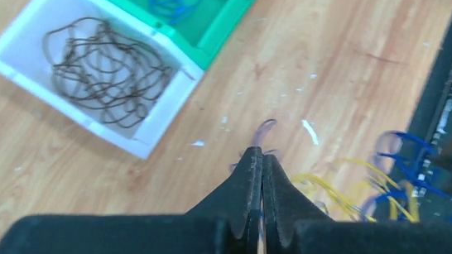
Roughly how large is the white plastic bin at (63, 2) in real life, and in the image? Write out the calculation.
Physical span ≈ 18.7 cm
Opposite edges: (19, 14), (175, 114)
Apparent span = √((175 − 19)² + (114 − 14)²) = 185 px
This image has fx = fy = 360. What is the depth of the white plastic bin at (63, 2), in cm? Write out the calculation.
Distance = focal length × physical span ÷ apparent span = 360 × 18.7 ÷ 185 = 36.4 cm
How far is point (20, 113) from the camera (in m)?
0.417
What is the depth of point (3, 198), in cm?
39.8
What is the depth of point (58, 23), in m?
0.396
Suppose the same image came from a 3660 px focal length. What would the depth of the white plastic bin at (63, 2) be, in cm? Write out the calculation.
Distance = focal length × physical span ÷ apparent span = 3660 × 18.7 ÷ 185 = 370.0 cm
